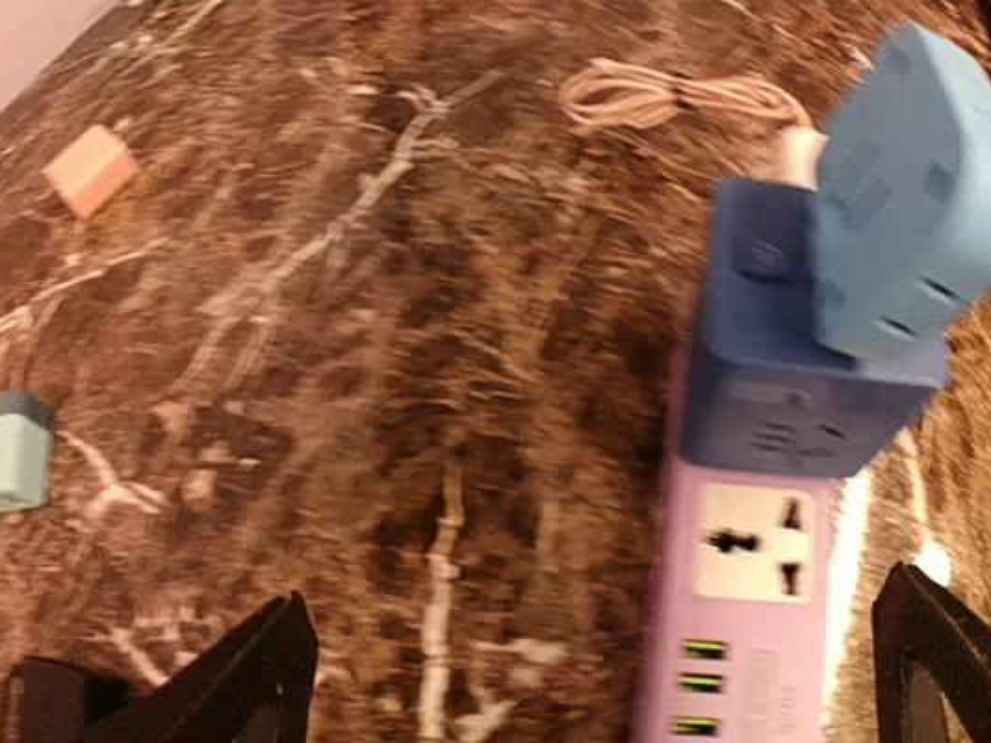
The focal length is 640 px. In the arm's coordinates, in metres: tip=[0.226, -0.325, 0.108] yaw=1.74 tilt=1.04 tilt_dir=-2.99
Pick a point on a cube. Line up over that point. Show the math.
Cube: at (13, 422)
Where the gripper would land: (567, 666)
Offset right in the image: about -0.220 m
Offset up in the image: about 0.060 m
Image right, in the arm's axes = (cos(yaw), sin(yaw)) = (cos(1.74), sin(1.74)) = (-0.168, 0.986)
Image up, in the arm's axes = (-sin(yaw), cos(yaw)) = (-0.986, -0.168)
Move = offset right * image right + offset up * image up = -0.220 * (-0.168, 0.986) + 0.060 * (-0.986, -0.168) = (-0.022, -0.227) m
New position = tip + move = (0.226, -0.325) + (-0.022, -0.227) = (0.204, -0.552) m
Length of the move = sqrt((-0.022)^2 + (-0.227)^2) = 0.228 m
Lined up to begin with (within 0.02 m)? 0.228 >= 0.02, so no
